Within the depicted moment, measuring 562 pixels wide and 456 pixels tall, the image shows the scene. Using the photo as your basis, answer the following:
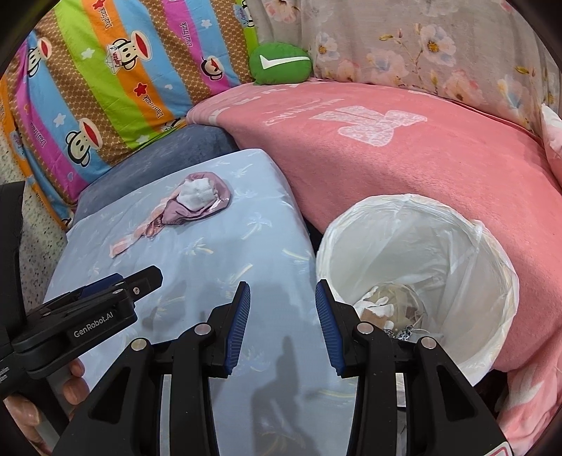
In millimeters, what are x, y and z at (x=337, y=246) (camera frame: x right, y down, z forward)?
(63, 12, 246)

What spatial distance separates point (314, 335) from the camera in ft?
0.610

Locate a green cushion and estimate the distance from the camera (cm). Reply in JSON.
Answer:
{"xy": [279, 62], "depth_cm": 90.8}

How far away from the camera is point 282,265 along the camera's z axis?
0.816 ft

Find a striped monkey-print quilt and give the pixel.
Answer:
(105, 87)

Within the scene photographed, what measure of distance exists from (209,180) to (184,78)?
0.895m

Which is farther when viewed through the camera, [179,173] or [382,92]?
[382,92]

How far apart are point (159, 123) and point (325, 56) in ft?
2.947

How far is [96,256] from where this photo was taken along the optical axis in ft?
1.097

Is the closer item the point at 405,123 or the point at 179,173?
the point at 405,123

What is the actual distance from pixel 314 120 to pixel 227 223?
12.36 inches

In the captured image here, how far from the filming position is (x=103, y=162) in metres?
0.725

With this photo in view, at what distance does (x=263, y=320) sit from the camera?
20.7 cm

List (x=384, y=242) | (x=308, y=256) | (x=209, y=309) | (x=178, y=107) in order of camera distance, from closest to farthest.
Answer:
1. (x=209, y=309)
2. (x=308, y=256)
3. (x=384, y=242)
4. (x=178, y=107)

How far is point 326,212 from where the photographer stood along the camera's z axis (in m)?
0.466

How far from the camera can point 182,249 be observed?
0.979ft

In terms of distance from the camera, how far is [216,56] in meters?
0.802

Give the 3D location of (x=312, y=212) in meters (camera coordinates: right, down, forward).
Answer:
(0.071, -0.056, 0.510)

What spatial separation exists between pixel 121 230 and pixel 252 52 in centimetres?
118.9

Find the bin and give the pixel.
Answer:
[491, 266]
